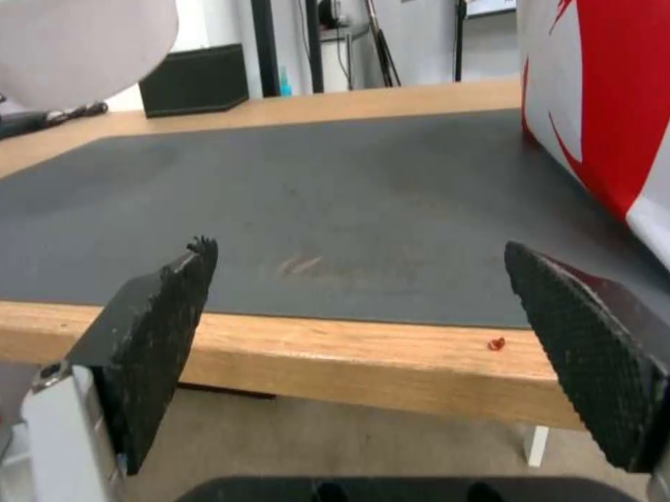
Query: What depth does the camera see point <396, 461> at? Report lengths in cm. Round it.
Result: 100 cm
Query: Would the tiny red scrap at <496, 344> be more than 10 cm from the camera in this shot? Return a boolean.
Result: true
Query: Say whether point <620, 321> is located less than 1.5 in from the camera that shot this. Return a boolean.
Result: false
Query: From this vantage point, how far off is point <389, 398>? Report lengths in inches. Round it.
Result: 7 in
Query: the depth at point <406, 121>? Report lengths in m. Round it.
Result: 0.51 m
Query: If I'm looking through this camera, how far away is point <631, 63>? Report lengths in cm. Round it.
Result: 18 cm
